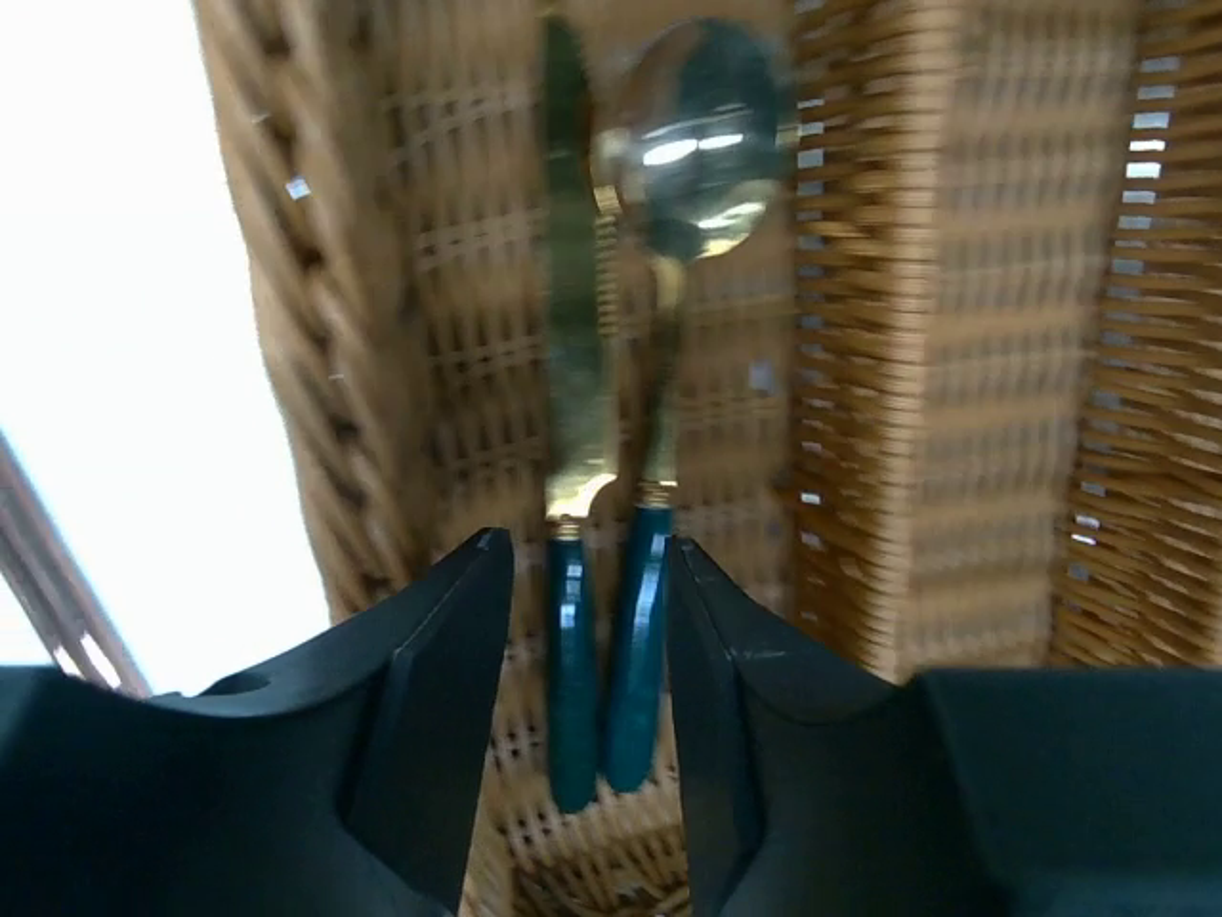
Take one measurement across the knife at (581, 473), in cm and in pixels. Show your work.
Real size ≈ 18.0 cm
Endpoints: (579, 48), (583, 806)
Apparent size = sqrt((583 - 579)^2 + (806 - 48)^2) = 758 px
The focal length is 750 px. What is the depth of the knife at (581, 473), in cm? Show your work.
Depth = focal length * real size / apparent size = 750 * 18.0 / 758 = 17.8 cm
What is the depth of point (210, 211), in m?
0.154
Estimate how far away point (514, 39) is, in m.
0.147
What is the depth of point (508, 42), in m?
0.147
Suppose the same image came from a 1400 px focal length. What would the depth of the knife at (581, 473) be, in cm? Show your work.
Depth = focal length * real size / apparent size = 1400 * 18.0 / 758 = 33.2 cm
